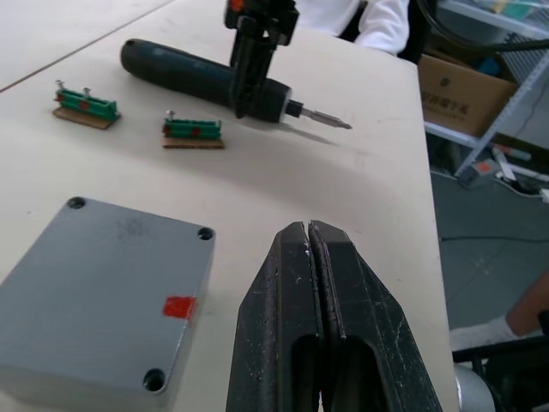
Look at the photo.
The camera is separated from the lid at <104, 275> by 14cm.
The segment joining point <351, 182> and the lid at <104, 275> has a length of 22cm.
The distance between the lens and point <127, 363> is 12cm.
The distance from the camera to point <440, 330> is 22cm.
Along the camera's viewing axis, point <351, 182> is 30cm out.
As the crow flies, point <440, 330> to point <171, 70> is 30cm.
